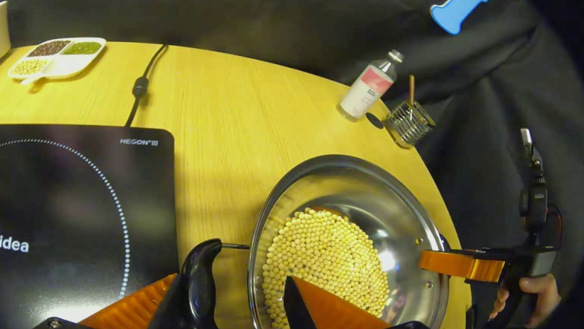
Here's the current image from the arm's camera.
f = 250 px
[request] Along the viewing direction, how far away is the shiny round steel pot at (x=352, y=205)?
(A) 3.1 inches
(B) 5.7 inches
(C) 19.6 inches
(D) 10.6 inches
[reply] D
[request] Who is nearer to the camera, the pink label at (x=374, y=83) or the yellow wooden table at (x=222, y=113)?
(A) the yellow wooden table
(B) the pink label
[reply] A
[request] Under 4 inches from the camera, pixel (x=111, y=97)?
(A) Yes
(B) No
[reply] B
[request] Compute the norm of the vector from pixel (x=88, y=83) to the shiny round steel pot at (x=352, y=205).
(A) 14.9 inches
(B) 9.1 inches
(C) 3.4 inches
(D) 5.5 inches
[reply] A
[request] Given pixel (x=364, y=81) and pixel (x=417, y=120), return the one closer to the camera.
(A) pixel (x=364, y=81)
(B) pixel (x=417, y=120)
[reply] A
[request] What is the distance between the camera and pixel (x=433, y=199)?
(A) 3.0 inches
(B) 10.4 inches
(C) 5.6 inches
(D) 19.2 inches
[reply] D
